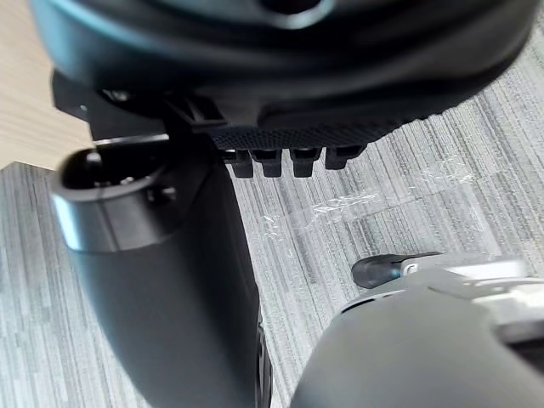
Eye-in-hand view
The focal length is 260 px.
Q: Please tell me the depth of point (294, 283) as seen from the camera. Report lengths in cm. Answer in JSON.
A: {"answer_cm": 62.6}
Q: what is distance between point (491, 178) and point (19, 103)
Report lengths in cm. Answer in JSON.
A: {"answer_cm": 82.2}
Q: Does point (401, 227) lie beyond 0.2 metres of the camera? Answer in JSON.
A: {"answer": true}
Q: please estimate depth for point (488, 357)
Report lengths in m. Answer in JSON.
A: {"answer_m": 0.102}
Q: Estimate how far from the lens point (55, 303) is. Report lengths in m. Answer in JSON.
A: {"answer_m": 0.828}
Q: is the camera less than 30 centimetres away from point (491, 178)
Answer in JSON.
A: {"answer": false}
